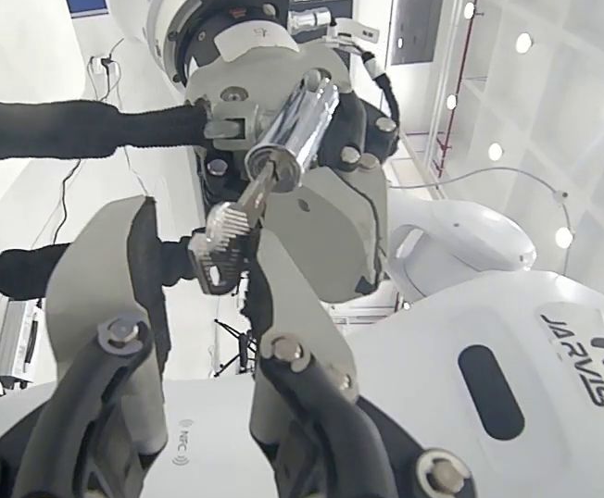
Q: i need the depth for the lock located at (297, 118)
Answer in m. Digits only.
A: 0.142
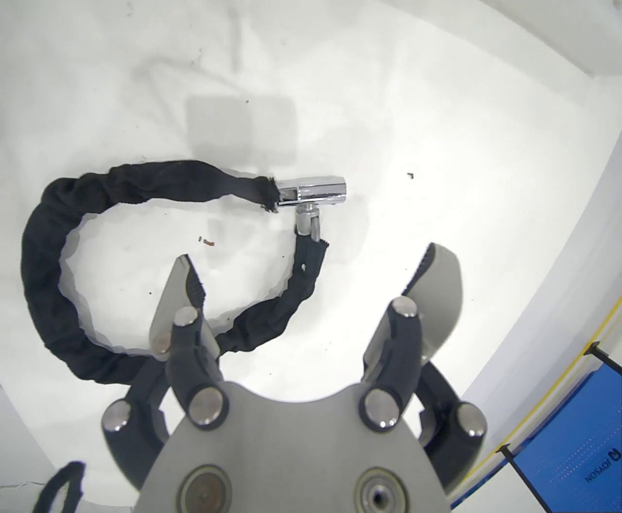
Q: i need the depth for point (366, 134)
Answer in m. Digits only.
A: 0.161
